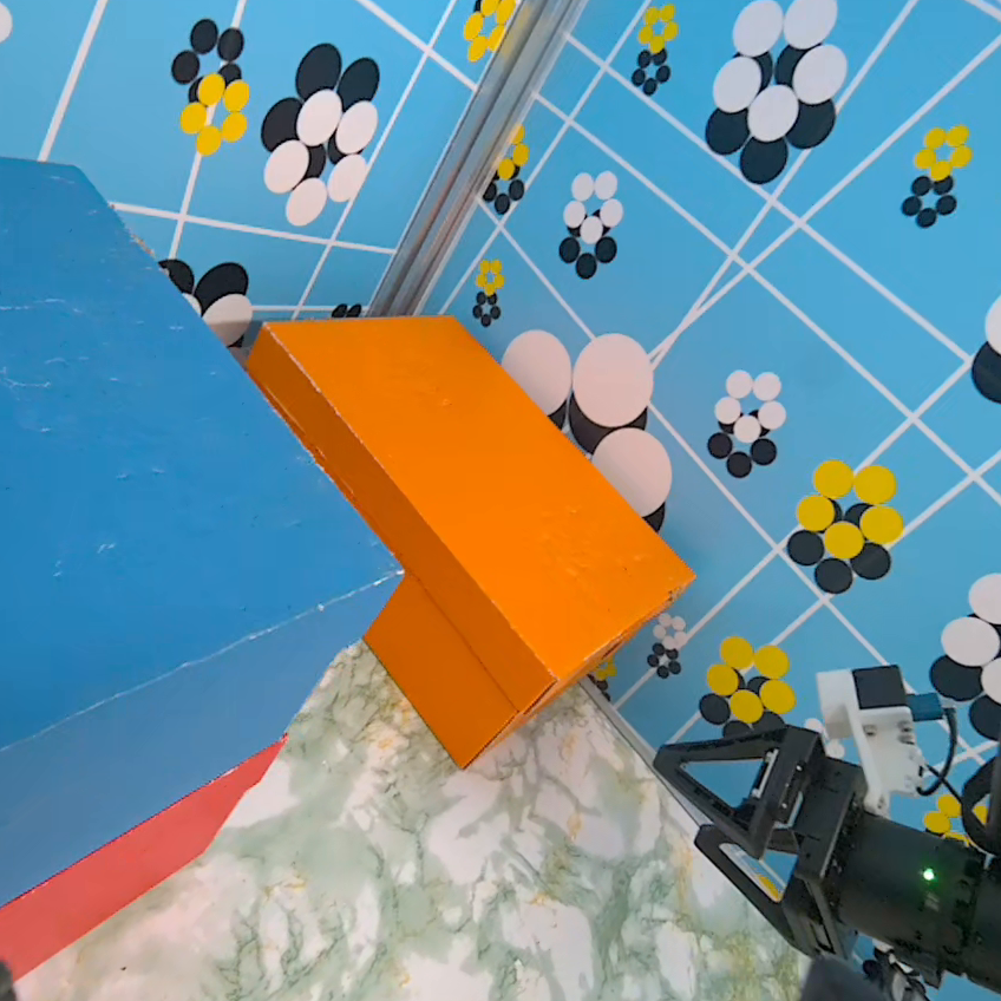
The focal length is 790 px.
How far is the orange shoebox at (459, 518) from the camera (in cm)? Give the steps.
True span: about 33.4 cm
Edges: (309, 323), (580, 675)
Span in pixels = sqrt((580 - 309)^2 + (675 - 323)^2) = 444 px
Distance = focal length * true span / span in pixels = 790 * 33.4 / 444 = 59.4 cm
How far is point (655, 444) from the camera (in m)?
0.714
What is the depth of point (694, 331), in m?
0.675
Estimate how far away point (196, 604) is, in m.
0.250
